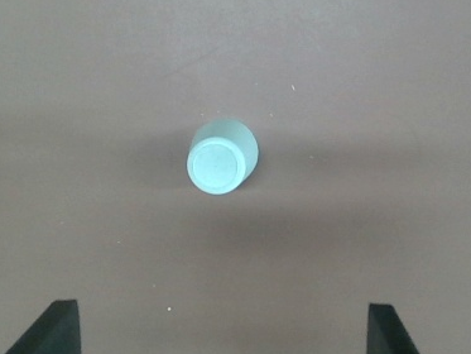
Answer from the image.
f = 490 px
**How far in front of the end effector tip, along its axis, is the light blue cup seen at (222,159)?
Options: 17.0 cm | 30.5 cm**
30.5 cm

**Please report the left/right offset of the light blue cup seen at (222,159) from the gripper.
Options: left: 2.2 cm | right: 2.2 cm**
left: 2.2 cm

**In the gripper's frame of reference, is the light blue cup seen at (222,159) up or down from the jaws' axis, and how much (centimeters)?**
Up: 0.3 cm.

